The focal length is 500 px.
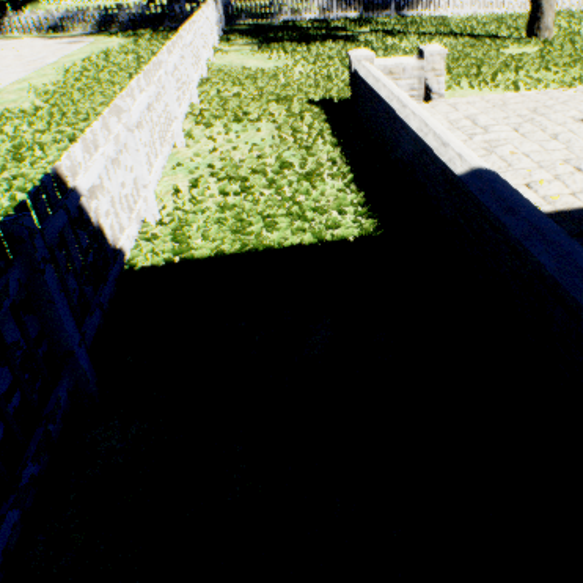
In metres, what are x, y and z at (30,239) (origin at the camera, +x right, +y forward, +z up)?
(-1.39, 2.99, 0.31)

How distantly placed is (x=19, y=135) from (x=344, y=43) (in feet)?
35.1

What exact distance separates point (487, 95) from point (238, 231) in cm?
656

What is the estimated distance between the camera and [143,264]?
17.0 ft

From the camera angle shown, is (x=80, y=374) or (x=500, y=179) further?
(x=500, y=179)

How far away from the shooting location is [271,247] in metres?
5.11

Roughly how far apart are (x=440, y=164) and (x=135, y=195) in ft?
10.4

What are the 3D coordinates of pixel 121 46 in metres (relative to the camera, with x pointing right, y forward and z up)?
(-5.90, 17.82, 8.70)

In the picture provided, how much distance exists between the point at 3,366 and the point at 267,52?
1464 centimetres

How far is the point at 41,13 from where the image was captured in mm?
22465

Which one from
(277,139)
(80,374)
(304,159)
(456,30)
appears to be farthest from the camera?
(456,30)

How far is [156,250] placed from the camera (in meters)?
5.38

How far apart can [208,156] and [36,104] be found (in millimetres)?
5946

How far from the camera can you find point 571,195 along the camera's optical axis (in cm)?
525

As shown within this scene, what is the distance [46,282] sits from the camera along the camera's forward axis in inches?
124

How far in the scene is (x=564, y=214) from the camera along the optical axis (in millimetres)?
4925

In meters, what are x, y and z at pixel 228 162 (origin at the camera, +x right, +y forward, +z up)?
(-0.87, 7.17, 1.86)

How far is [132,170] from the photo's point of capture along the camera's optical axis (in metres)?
5.40

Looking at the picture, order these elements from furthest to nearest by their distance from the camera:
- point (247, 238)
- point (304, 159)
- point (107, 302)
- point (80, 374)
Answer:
point (304, 159) → point (247, 238) → point (107, 302) → point (80, 374)

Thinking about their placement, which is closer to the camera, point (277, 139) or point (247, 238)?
point (247, 238)

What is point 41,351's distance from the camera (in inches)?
127

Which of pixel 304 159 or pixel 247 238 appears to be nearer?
pixel 247 238

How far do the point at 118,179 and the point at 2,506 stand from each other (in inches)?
119
